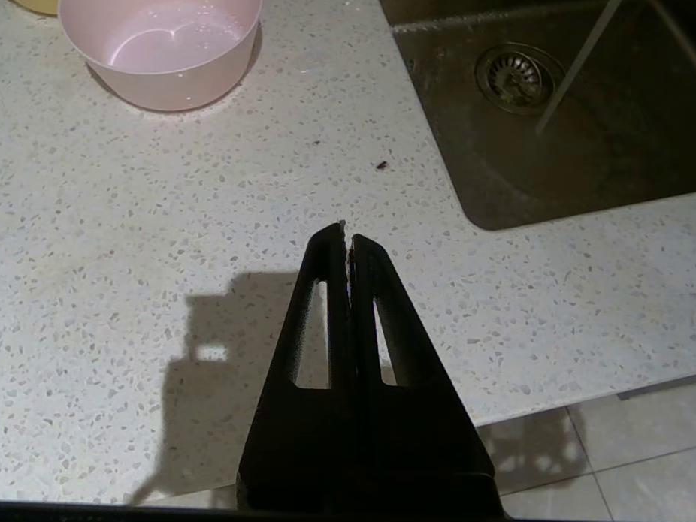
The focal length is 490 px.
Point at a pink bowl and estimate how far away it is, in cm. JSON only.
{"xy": [163, 43], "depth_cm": 33.9}
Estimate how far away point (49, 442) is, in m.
0.240
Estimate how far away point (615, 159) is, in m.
0.556
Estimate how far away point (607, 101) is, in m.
0.591
